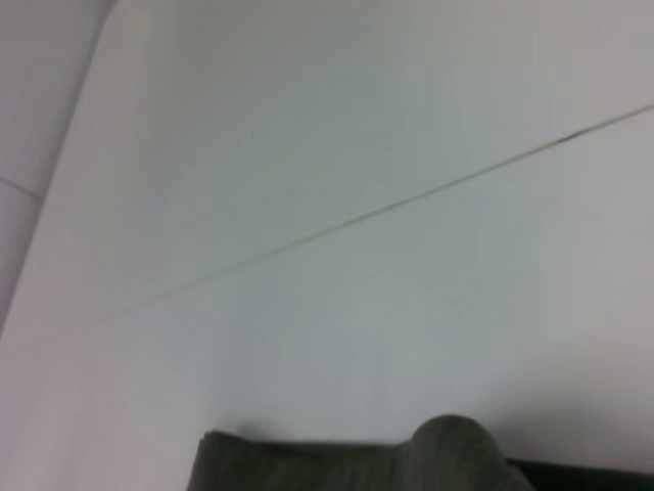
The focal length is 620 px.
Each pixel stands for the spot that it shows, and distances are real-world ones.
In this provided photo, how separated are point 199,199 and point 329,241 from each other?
0.637 ft

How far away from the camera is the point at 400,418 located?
0.313 meters

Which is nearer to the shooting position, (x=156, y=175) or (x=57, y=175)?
(x=156, y=175)

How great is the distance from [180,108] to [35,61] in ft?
1.237

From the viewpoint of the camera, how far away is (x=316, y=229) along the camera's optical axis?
1.401 ft

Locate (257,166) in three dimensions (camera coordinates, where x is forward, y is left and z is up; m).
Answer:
(0.518, 0.064, 0.068)

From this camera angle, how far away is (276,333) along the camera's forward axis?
16.08 inches

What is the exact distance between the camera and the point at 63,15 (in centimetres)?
96.1

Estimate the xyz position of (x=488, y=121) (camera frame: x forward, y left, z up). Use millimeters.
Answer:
(360, -90, 73)

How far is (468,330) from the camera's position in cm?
30.8

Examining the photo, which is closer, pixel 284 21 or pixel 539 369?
pixel 539 369

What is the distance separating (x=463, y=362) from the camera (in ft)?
0.991

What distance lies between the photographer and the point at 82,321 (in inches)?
24.47

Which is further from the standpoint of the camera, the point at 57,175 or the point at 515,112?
the point at 57,175

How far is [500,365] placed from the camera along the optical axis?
0.288m

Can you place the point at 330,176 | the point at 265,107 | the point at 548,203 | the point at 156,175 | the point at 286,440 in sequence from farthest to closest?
the point at 156,175 > the point at 265,107 > the point at 330,176 > the point at 286,440 > the point at 548,203

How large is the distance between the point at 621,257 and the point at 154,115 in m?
0.580

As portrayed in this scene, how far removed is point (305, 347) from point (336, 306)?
0.032 metres

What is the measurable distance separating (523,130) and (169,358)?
312 mm

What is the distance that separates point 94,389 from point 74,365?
6.0 cm

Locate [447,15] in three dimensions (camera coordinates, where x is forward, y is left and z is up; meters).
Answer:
(0.429, -0.078, 0.159)

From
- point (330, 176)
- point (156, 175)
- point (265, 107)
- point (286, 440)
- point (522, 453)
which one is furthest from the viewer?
point (156, 175)

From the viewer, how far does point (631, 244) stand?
0.272 m
